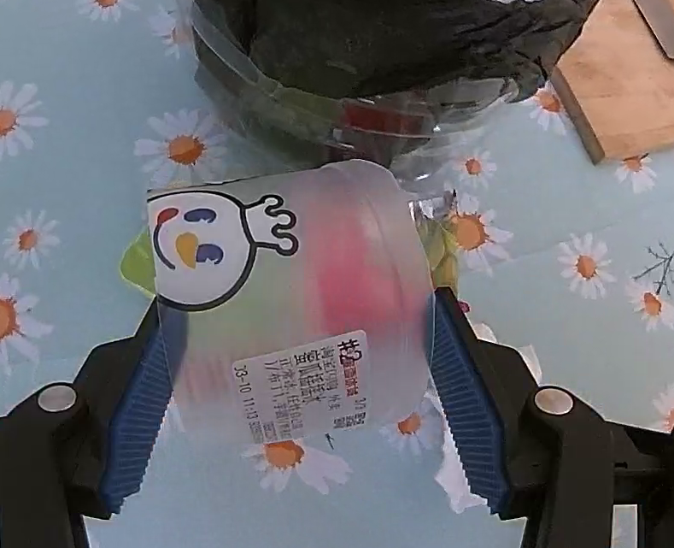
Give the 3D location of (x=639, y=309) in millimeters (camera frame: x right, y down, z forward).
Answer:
(240, 39, 372)

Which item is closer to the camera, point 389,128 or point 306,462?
point 389,128

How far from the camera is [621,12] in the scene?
0.474m

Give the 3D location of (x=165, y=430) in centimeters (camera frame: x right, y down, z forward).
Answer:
(-9.1, 8.9, 27.0)

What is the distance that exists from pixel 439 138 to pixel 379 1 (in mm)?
117

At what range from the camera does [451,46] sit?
17.7cm

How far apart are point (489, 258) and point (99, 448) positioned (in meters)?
0.313

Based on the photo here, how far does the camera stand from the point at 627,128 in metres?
0.409

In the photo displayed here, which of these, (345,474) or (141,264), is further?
(345,474)

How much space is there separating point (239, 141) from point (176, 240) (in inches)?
9.40

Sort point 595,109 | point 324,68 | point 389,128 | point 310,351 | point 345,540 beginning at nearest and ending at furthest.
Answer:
point 310,351 < point 324,68 < point 389,128 < point 345,540 < point 595,109

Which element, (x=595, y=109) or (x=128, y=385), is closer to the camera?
(x=128, y=385)

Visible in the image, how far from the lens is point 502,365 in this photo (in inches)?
3.71

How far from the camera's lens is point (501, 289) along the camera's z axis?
34.7cm

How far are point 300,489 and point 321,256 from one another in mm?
207

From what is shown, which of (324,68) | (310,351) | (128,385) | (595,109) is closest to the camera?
(128,385)

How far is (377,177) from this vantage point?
0.131m

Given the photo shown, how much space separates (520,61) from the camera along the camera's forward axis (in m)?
0.192

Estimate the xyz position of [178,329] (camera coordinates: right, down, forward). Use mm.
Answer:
(-32, 12, 106)

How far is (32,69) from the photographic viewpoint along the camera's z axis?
309 mm

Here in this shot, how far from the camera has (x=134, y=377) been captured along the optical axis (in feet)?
0.291

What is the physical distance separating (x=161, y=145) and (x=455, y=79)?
0.204 m

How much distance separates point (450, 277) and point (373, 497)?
0.470ft
